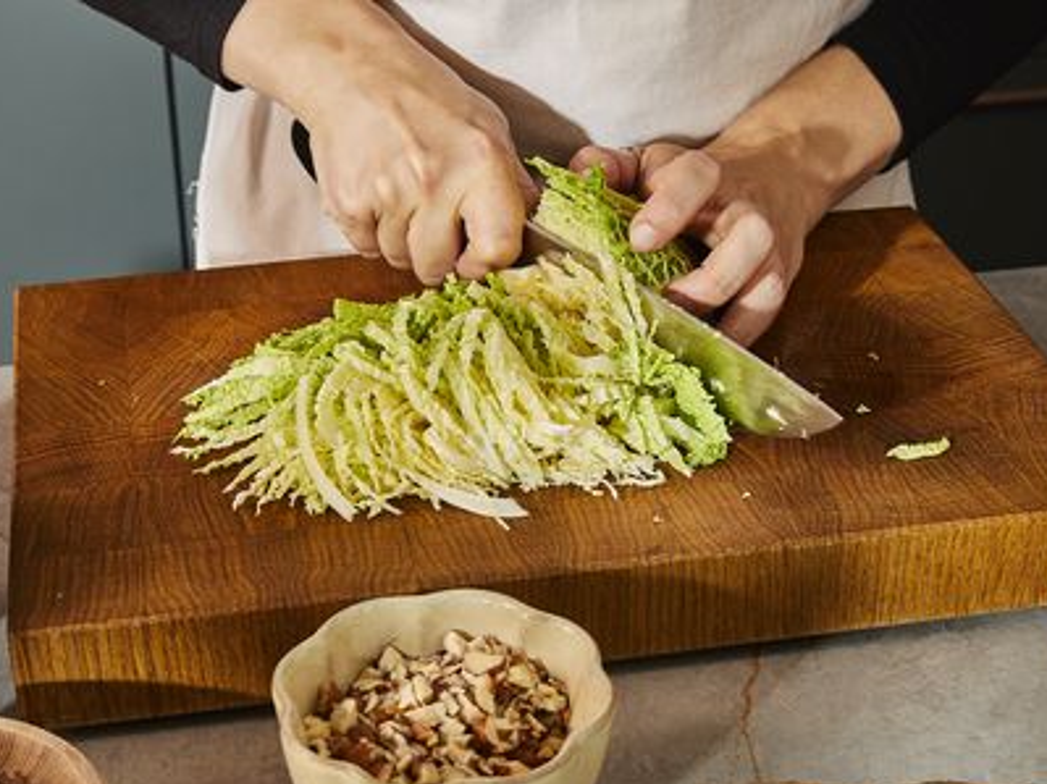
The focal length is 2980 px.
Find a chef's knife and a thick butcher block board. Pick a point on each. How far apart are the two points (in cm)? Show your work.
Chef's knife: at (715, 357), depth ≈ 116.5 cm
Thick butcher block board: at (583, 557), depth ≈ 109.0 cm
Offset in the image plane ≈ 9.2 cm
Depth offset = 116.5 − 109.0 = 7.5 cm
Distance = √(offset in the image plane² + depth offset²) = √(9.2² + 7.5²) = 11.9 cm
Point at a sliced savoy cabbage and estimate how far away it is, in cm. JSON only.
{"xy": [465, 389], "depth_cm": 115.4}
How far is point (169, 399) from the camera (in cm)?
120.2
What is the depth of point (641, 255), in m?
1.23
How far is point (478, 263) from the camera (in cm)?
121.5
